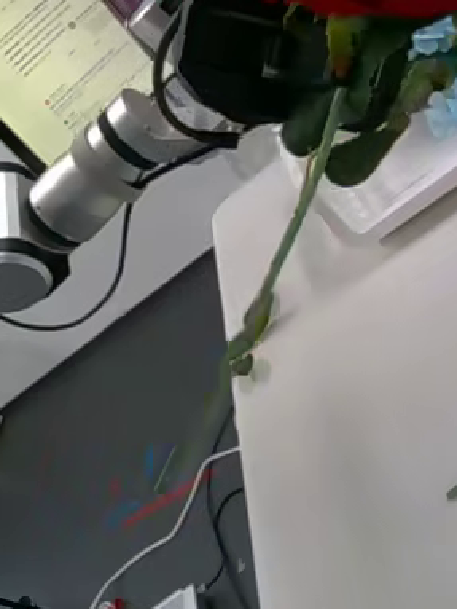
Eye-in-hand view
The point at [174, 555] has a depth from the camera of 178 centimeters.
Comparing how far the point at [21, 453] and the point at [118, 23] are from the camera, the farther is the point at [21, 453].
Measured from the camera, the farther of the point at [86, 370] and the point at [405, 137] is the point at [86, 370].
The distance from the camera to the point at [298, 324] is 75 centimeters.
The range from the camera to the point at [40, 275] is 54 centimeters.
